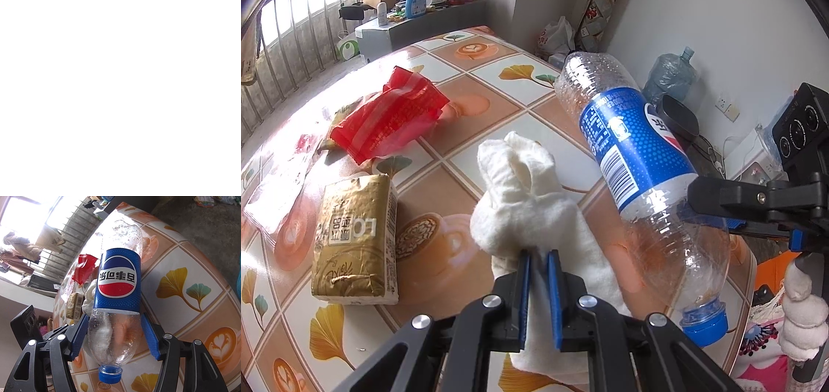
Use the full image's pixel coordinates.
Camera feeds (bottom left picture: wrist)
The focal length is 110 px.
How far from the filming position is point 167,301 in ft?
0.421

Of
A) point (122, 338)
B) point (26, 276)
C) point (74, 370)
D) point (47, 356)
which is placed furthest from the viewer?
point (26, 276)

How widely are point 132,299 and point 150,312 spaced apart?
1.48 inches

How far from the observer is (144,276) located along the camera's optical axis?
0.541 feet

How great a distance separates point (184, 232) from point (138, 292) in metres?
0.767

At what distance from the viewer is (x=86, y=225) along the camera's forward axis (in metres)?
1.820

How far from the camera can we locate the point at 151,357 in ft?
0.398

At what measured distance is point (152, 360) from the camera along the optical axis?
11.9 centimetres

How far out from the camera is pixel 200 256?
115 millimetres

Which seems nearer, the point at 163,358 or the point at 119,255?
the point at 163,358

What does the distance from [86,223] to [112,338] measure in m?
2.368

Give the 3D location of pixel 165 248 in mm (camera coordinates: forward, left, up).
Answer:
(147, -72, 71)

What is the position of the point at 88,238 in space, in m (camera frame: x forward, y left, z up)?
(1.947, 0.674, 1.176)

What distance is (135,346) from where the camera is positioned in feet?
0.376

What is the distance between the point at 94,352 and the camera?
10.8 centimetres

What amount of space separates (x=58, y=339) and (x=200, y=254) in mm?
201

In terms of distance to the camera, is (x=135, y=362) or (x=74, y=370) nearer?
(x=135, y=362)
